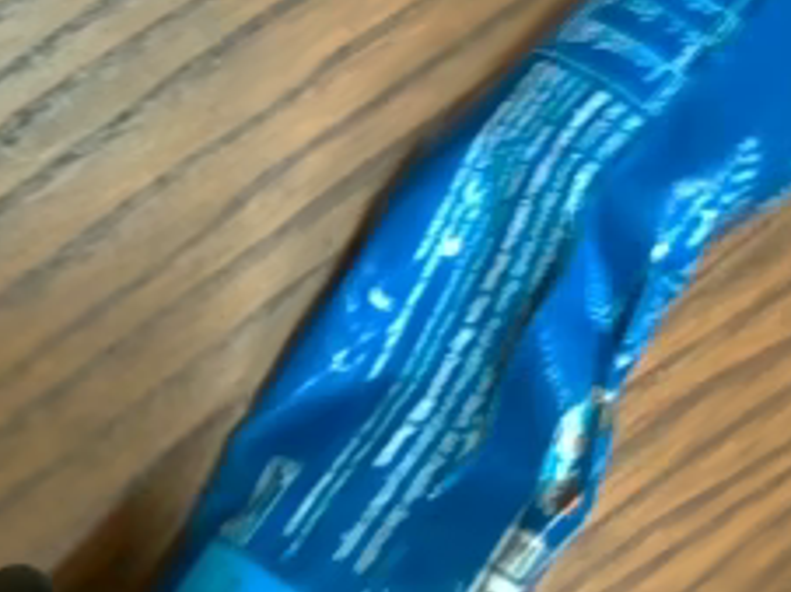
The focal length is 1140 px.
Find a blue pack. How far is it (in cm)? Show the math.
Pixel: (393, 506)
Endpoints: (313, 317), (589, 509)
Size in the image = sqrt((589 - 313)^2 + (509 - 317)^2) = 336 px
Real size ≈ 5.2 cm
Depth = focal length * real size / size in the image = 1140 * 5.2 / 336 = 17.6 cm
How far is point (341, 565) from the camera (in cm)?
16.4
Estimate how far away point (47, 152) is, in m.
0.17
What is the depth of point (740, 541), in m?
0.21
